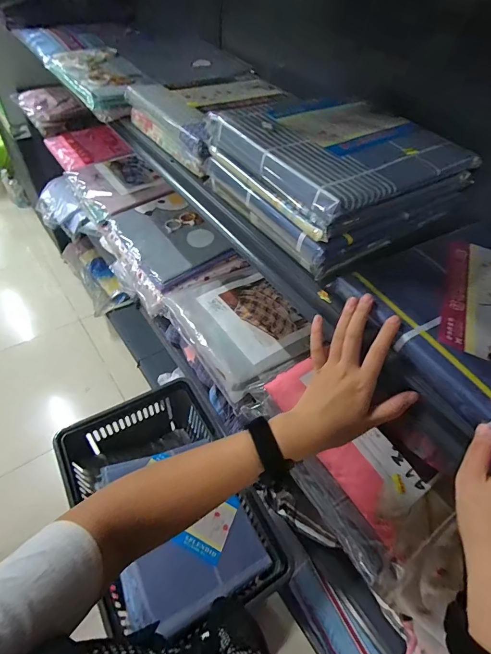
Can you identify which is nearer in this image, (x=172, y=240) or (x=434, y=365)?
(x=434, y=365)

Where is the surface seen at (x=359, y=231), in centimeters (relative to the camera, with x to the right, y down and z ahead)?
(13.6, -11.4, 42.0)

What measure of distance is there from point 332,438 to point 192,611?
468 mm

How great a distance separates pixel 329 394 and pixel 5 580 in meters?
0.295

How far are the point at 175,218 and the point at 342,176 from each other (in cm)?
65.8

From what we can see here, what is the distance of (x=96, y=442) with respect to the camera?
2.762ft

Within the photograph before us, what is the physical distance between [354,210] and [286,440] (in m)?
0.254

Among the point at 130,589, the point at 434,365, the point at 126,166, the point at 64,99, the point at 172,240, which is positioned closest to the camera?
the point at 434,365

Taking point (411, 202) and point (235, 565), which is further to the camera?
point (235, 565)

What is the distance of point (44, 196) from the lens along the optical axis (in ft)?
5.625

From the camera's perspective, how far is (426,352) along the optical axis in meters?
0.350

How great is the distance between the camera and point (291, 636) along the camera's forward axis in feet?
3.773

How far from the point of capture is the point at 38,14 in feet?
3.314

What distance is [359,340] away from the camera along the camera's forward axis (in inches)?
14.59

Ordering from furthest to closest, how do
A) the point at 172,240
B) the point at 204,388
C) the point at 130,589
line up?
1. the point at 204,388
2. the point at 172,240
3. the point at 130,589

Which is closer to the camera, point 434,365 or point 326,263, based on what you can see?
point 434,365

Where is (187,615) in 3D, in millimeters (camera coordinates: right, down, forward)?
(-97, 478, 585)

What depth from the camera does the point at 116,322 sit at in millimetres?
1823

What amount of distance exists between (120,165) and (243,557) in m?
1.202

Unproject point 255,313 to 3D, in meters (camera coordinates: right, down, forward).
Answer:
(0.020, -0.028, 0.731)

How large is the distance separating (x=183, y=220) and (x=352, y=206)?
0.673 metres

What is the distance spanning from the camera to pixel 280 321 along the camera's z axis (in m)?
0.722

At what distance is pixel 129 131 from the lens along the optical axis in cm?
70.8
